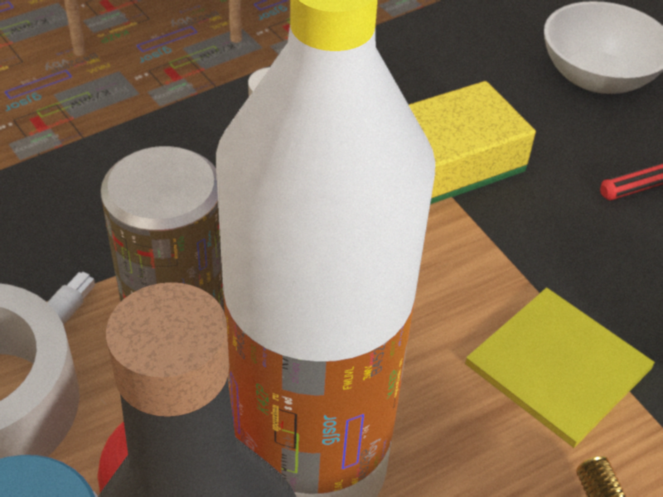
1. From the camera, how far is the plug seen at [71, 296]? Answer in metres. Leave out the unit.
0.621
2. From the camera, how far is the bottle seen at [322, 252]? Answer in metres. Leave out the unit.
0.370
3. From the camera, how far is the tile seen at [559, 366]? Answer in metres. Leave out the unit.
0.608
